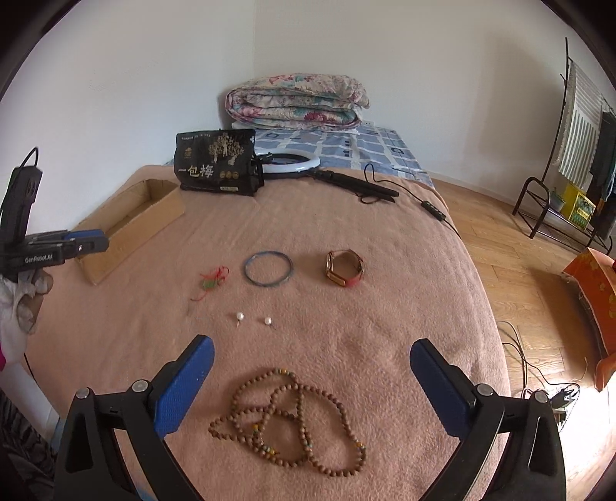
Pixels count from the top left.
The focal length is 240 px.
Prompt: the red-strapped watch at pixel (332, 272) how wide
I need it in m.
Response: 0.06m

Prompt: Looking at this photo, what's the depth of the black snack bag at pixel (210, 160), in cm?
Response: 48cm

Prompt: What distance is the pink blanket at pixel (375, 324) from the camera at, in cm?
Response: 28cm

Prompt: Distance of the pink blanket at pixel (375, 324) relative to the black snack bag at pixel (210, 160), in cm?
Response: 49cm

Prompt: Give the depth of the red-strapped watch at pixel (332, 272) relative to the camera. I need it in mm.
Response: 319mm

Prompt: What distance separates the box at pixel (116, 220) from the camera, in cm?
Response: 41cm

